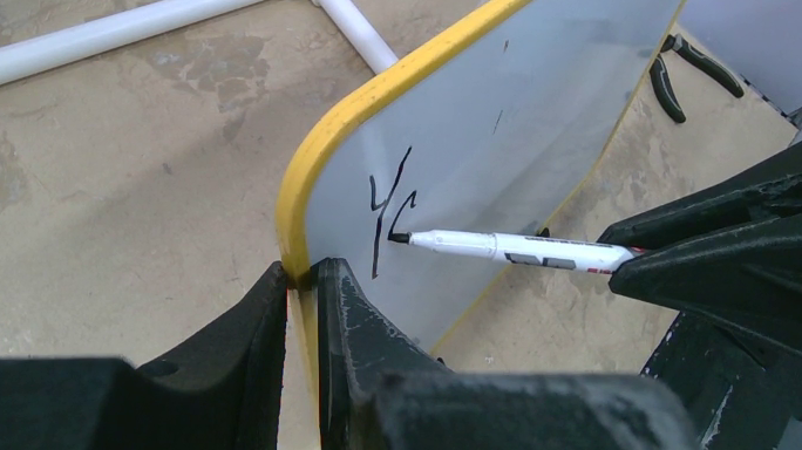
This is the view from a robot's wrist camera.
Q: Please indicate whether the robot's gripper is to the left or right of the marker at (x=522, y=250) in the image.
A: left
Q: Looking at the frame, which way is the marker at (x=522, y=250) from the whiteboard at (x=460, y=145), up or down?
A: down
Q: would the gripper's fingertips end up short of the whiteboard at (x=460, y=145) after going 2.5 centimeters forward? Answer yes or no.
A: Yes
